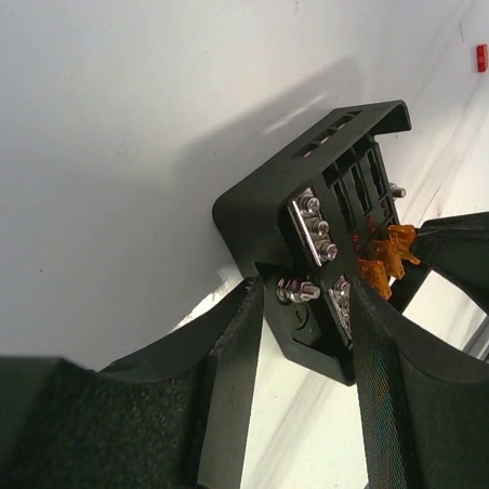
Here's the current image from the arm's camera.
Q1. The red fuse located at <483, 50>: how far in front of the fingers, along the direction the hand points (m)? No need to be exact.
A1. 0.21 meters

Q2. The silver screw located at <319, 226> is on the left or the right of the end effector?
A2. right

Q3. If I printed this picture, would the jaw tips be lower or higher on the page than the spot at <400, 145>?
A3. lower

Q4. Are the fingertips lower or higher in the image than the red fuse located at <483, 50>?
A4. lower

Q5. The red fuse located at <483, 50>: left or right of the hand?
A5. right

